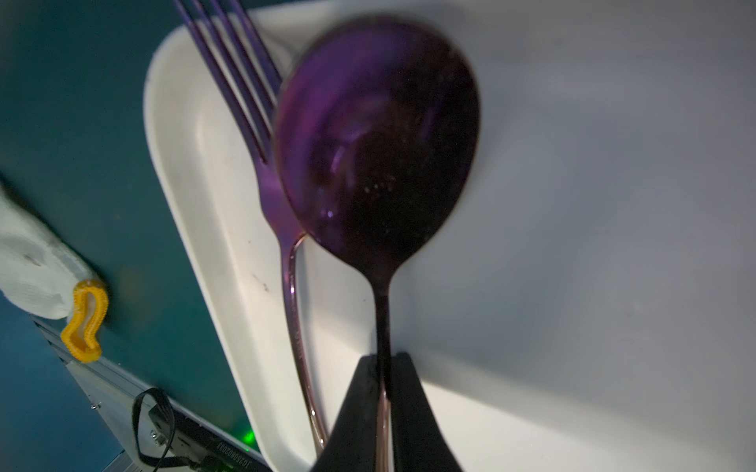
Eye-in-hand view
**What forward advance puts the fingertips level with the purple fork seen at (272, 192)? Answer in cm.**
Still 1.5 cm.

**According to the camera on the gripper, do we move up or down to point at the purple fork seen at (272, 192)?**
Move up in the image.

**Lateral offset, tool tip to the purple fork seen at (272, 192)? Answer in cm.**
3.7 cm left, more or less.

